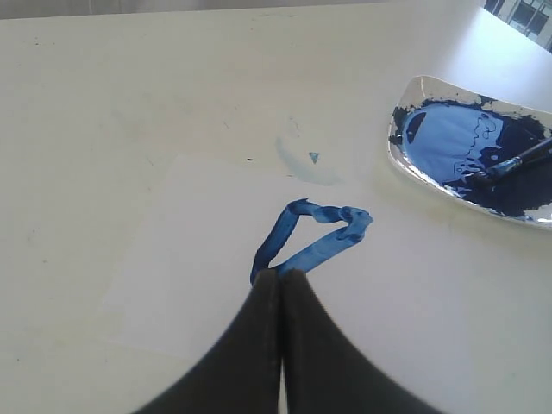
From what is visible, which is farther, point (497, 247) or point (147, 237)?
point (497, 247)

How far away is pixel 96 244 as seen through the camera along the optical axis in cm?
37.0

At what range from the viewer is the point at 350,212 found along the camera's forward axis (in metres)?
0.436

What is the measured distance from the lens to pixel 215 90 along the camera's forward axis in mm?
566

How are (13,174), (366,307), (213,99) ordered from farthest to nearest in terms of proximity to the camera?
(213,99) > (13,174) > (366,307)

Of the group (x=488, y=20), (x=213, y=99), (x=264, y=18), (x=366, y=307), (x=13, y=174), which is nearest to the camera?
(x=366, y=307)

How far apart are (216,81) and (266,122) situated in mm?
106

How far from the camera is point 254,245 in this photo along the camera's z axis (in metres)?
0.390

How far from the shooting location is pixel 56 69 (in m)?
0.549

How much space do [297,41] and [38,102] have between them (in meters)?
0.394

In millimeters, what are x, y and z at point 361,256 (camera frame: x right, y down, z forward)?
(81, 64, 396)

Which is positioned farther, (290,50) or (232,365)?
(290,50)

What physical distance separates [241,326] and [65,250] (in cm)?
32.5

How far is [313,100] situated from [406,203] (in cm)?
20.5

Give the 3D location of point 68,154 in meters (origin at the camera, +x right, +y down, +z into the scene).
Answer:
(-0.214, -0.034, 0.443)

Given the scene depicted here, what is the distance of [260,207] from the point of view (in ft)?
1.396

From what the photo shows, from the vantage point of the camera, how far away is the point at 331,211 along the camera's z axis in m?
0.433

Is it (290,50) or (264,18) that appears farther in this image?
(264,18)

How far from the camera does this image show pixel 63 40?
1.974 ft

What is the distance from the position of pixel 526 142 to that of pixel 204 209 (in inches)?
16.69

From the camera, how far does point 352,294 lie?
36.6 centimetres

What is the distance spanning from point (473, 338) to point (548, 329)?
0.074 m

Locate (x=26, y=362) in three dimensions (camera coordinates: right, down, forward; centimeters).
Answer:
(-17.0, 12.0, 29.3)
